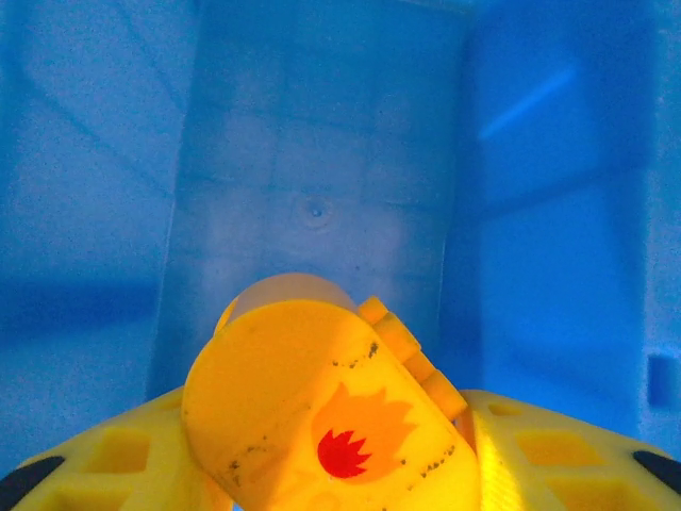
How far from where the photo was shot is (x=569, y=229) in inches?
4.85

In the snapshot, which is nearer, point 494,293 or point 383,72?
point 494,293

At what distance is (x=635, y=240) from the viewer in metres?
0.10

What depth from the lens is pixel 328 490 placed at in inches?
2.79

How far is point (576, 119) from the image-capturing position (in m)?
0.13

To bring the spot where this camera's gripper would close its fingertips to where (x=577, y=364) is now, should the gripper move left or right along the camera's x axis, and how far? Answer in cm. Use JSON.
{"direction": "right", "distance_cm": 6.3}

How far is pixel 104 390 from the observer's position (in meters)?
0.14

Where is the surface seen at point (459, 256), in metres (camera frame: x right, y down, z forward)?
(0.053, 0.000, 0.187)

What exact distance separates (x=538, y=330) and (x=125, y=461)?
11.7cm

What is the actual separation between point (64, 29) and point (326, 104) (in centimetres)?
11.5

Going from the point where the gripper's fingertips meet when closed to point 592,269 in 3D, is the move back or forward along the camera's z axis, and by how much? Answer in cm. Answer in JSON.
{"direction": "forward", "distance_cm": 1.9}

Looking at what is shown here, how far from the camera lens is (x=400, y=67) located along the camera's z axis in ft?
0.67

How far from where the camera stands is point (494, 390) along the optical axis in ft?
0.49

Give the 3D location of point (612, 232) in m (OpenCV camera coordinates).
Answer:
(0.070, -0.006, 0.107)

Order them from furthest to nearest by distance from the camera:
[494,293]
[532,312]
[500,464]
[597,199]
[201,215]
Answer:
1. [201,215]
2. [494,293]
3. [532,312]
4. [597,199]
5. [500,464]

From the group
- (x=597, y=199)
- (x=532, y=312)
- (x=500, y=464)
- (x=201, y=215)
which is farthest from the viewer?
(x=201, y=215)

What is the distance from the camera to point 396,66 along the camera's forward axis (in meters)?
0.20

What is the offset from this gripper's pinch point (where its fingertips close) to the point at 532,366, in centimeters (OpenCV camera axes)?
(5.9, 0.0, 3.8)

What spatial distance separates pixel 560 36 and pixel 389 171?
8.5 centimetres

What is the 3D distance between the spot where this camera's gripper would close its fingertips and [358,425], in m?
0.02

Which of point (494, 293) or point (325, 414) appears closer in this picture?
point (325, 414)

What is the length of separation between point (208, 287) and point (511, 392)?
0.415ft

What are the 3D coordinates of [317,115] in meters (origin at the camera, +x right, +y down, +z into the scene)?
(-0.011, -0.065, 0.195)

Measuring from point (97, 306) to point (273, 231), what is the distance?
8.0cm

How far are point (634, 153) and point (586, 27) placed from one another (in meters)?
0.05

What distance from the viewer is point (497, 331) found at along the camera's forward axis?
0.15 m

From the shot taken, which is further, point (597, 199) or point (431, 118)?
point (431, 118)
